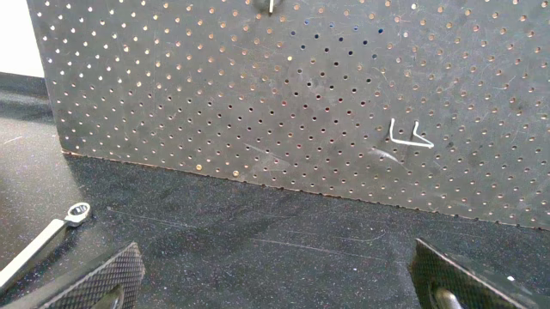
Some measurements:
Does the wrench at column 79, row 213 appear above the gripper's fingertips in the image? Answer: Yes
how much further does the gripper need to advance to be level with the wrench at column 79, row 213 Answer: 16.1 cm
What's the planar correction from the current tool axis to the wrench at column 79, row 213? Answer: 22.2 cm left, 12.0 cm down
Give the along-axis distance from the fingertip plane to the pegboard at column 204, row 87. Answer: 26.4 cm
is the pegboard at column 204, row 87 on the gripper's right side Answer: No
